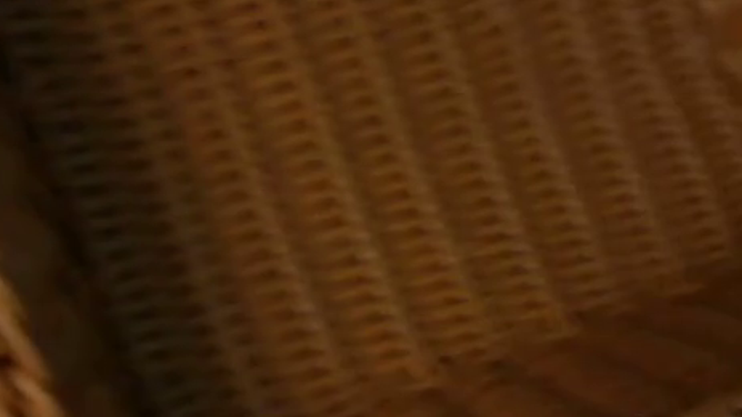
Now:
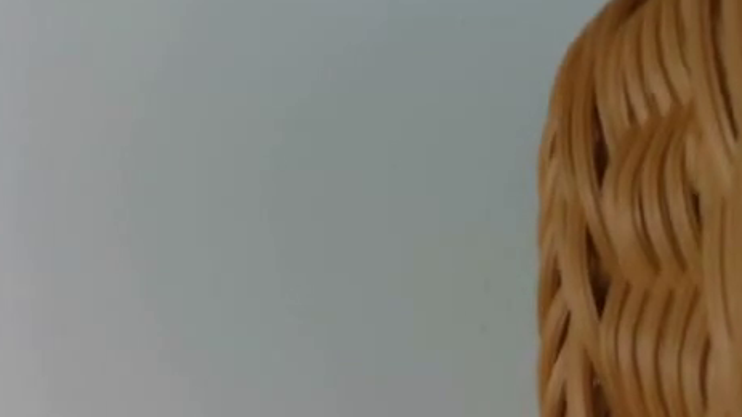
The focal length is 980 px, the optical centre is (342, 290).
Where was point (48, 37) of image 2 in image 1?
out of view
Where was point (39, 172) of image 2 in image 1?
out of view
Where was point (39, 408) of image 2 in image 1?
out of view
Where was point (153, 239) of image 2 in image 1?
out of view
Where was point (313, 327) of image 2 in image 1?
out of view
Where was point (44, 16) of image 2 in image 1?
out of view
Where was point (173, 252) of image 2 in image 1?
out of view
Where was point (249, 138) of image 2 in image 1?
out of view
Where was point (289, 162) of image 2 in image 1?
out of view
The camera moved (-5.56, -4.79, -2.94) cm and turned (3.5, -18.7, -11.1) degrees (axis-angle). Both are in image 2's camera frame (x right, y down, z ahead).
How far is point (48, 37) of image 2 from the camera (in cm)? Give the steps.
Same point in image 1: out of view, so can't triangulate
Estimated depth: about 29.4 cm
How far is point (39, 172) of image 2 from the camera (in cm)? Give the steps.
Same point in image 1: out of view, so can't triangulate
Estimated depth: about 29.1 cm
